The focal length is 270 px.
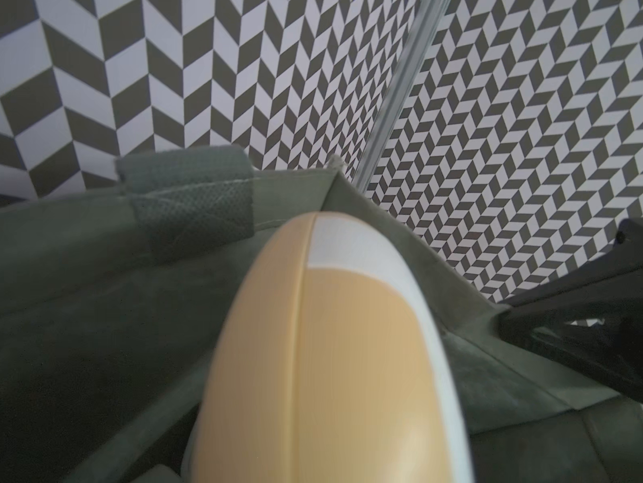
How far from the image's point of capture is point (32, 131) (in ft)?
0.576

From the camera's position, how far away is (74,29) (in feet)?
0.545

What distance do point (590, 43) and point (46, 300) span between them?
0.653m

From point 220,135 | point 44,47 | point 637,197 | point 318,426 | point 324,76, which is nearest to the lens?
point 318,426

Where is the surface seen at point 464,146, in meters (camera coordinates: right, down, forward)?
(0.294, -0.182, 0.543)

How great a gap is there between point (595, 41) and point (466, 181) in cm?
25.8

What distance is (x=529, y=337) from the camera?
13.4 cm

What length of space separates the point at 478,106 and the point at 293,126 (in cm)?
37.3

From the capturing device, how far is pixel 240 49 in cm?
25.6

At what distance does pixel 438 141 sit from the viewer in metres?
0.567

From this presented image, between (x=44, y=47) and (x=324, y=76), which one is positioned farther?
(x=324, y=76)

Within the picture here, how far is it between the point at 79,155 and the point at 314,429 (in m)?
0.242

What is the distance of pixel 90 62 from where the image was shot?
7.07 inches

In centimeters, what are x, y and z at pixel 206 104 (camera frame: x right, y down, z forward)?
(-10.8, -12.1, 26.2)

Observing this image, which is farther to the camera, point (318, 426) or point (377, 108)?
point (377, 108)

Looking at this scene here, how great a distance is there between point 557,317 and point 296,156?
1.222 ft

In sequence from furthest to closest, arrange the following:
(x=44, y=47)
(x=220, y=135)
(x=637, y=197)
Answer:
(x=637, y=197), (x=220, y=135), (x=44, y=47)

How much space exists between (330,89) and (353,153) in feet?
0.639

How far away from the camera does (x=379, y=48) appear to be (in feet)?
1.438

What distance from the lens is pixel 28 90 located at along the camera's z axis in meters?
0.165

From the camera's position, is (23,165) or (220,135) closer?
(23,165)

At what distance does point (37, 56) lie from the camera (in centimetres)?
16.0

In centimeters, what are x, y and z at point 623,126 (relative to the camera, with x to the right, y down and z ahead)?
(47.8, -17.1, 40.7)
